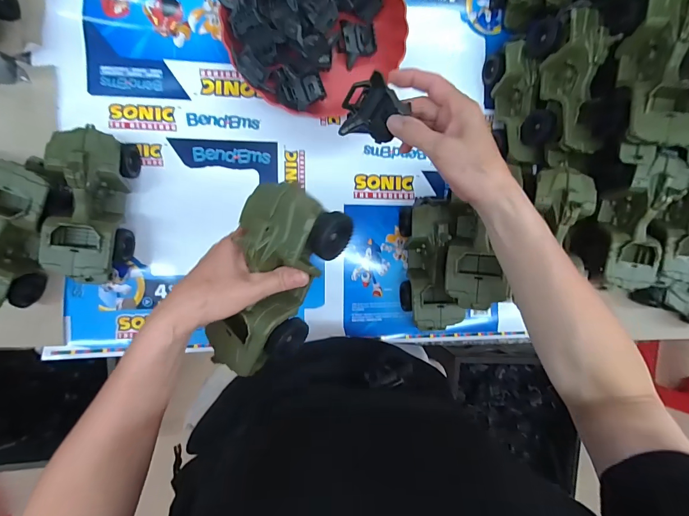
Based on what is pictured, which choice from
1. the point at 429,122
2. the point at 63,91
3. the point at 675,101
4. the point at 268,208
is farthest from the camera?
the point at 63,91

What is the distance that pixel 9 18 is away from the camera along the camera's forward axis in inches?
16.73

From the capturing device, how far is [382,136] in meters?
0.325

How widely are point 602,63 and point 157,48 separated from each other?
57.8 cm

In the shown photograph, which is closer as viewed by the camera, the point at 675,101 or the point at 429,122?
the point at 429,122

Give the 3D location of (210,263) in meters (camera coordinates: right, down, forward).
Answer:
(-0.118, 0.005, 0.302)

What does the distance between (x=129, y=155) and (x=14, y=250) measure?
0.591 feet

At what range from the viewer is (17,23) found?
441 millimetres

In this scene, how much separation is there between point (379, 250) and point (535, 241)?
0.878 feet

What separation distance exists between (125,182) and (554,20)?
58.8 cm

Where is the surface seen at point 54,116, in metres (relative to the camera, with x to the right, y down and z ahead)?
(-0.387, -0.189, 0.459)

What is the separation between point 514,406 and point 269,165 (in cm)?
106.0

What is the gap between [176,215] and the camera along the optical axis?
508mm

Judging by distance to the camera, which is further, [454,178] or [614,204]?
[614,204]

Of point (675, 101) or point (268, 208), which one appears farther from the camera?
point (675, 101)

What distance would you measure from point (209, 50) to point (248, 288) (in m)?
0.388

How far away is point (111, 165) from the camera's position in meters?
0.412

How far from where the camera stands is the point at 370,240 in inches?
20.77

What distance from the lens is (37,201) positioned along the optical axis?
0.402 metres

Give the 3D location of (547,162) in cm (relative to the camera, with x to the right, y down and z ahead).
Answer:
(27.4, -12.9, 46.4)

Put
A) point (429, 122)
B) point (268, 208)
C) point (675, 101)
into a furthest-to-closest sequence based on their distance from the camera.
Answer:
1. point (675, 101)
2. point (429, 122)
3. point (268, 208)

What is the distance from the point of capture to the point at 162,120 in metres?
0.478

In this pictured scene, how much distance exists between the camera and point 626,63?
16.02 inches
